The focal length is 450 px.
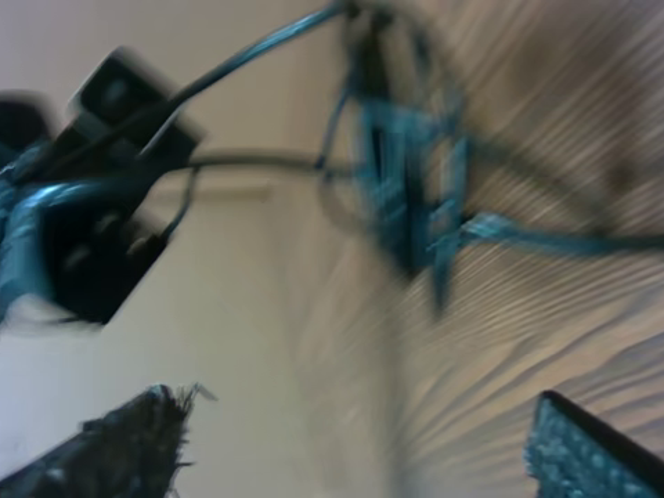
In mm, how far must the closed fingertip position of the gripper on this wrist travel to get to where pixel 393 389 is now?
306

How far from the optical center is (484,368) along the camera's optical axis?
0.785 ft

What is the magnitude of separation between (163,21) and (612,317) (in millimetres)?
674

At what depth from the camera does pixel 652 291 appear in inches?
5.40

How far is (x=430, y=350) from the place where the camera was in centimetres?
30.3

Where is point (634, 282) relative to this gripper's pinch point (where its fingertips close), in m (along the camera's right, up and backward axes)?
(0.095, 0.023, -0.048)

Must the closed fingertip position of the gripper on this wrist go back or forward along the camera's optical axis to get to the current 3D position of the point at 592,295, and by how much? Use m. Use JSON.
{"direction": "forward", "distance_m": 0.066}

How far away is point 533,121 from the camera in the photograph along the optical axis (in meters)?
0.18

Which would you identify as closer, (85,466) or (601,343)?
(85,466)

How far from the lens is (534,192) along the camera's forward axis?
0.607ft

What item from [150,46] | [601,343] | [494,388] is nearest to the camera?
[601,343]

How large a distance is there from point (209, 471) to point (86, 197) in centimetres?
76.8

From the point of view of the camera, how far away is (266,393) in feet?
2.99

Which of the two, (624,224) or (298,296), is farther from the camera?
(298,296)

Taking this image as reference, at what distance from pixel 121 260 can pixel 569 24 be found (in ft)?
0.74

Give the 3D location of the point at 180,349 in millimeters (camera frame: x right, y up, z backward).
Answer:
(-296, -198, -907)

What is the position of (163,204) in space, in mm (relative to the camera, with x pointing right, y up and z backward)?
(-382, 103, -1053)

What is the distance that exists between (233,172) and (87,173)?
79.2cm

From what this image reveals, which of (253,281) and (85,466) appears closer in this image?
(85,466)

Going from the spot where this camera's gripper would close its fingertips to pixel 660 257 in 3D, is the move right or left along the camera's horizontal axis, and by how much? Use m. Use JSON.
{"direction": "right", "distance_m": 0.096}

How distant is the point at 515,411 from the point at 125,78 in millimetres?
262

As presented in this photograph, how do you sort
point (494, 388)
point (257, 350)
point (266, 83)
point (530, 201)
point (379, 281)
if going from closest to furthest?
1. point (530, 201)
2. point (494, 388)
3. point (379, 281)
4. point (266, 83)
5. point (257, 350)

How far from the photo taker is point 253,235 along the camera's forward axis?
106.9 cm

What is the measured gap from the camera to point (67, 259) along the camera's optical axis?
0.713ft

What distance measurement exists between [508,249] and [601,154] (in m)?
0.07

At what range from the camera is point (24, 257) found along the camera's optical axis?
190mm

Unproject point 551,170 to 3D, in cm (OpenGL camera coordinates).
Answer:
(8.9, 3.1, -17.4)
